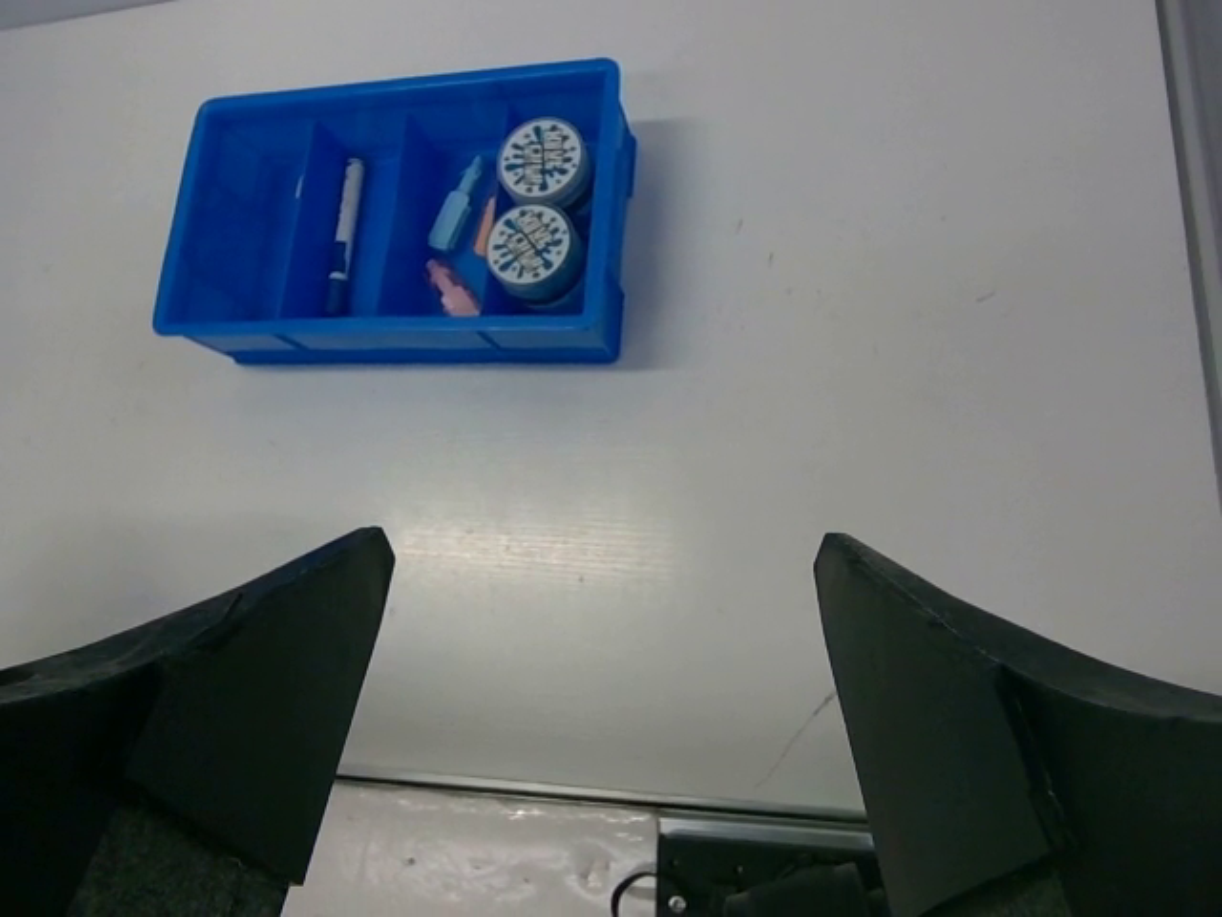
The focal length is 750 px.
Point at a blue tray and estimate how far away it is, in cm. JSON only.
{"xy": [249, 253], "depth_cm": 62.6}
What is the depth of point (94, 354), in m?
0.662
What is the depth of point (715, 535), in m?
0.510
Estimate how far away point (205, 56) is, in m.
0.704
